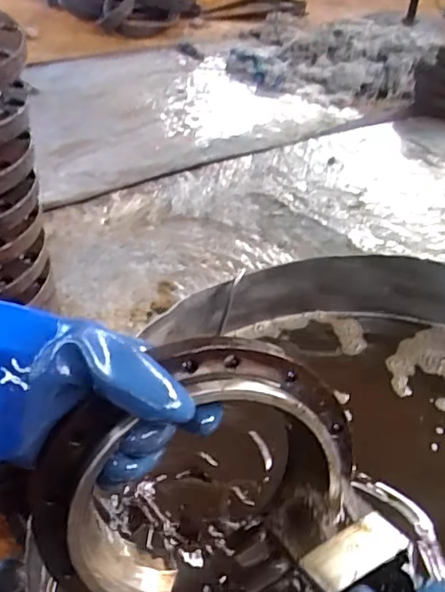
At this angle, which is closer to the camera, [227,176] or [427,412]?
[427,412]

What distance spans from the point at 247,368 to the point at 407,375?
0.312 m

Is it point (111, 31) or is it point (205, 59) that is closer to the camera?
point (205, 59)

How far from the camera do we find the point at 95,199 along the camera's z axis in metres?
1.279

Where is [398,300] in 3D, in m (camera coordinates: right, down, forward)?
(0.195, 0.005, 0.621)

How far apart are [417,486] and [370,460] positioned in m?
0.046

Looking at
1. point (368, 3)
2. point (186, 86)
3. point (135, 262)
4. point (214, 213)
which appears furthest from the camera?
point (368, 3)

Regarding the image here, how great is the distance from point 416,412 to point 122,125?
1354 millimetres

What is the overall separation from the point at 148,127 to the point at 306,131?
1.480 ft

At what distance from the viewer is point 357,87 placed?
5.961ft

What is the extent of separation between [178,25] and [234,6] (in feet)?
0.890

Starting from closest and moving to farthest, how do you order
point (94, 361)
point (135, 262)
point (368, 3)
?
point (94, 361), point (135, 262), point (368, 3)

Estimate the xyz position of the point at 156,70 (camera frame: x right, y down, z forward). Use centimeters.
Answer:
(-21.0, -72.4, 190.7)

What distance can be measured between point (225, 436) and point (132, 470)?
0.723ft

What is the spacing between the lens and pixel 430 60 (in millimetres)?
1656

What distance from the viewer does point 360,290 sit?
61.2 centimetres

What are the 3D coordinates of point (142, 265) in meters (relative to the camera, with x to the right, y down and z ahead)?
(-0.167, -0.063, 1.197)

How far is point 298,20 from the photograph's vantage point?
2.220 metres

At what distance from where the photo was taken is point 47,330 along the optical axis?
31.1cm

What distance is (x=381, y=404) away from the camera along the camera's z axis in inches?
21.42

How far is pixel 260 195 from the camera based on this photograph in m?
1.354

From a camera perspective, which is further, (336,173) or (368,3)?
(368,3)

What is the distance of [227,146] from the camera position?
154.1cm
